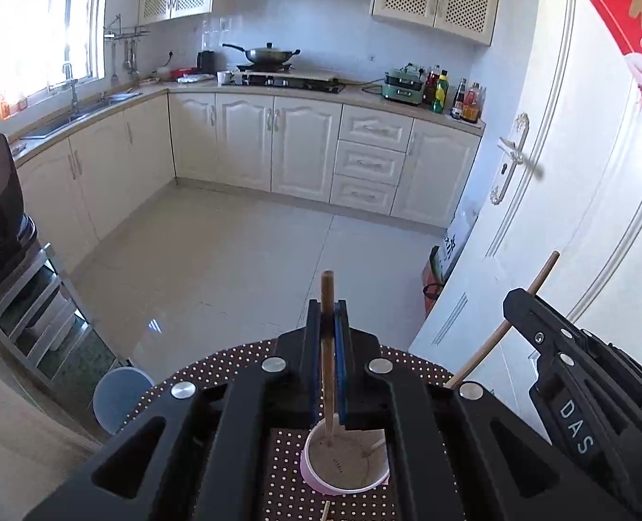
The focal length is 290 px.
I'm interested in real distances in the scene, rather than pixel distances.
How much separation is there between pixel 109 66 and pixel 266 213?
1654 millimetres

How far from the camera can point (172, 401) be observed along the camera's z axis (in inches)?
2.64

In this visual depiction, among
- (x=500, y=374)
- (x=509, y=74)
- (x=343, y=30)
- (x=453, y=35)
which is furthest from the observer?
(x=343, y=30)

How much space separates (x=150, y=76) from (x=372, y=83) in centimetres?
179.1

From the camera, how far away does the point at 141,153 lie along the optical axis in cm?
145.9

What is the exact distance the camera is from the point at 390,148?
150.8cm

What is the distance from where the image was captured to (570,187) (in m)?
0.367

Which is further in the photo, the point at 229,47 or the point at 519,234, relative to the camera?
the point at 229,47

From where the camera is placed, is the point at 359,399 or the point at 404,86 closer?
the point at 359,399

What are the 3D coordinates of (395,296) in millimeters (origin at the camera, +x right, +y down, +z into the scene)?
(365, 180, 1401)

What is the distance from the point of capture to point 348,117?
1445 mm

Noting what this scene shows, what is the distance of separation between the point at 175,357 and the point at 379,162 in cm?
143.0

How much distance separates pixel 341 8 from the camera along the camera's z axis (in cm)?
138.1

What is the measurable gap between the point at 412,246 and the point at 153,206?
5.543ft

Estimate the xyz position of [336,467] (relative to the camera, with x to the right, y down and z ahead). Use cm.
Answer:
(1.2, 18.5, 21.1)

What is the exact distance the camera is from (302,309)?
50.87 inches

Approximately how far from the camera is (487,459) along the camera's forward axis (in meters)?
0.047

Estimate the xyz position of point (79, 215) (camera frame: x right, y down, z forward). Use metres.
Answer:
(-1.235, -0.195, 1.099)

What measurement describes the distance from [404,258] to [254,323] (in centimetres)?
90.2

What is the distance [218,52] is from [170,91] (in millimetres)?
554

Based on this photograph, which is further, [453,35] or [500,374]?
[453,35]

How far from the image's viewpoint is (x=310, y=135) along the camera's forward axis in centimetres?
155.4

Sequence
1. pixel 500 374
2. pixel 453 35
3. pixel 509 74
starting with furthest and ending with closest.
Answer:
pixel 453 35
pixel 509 74
pixel 500 374
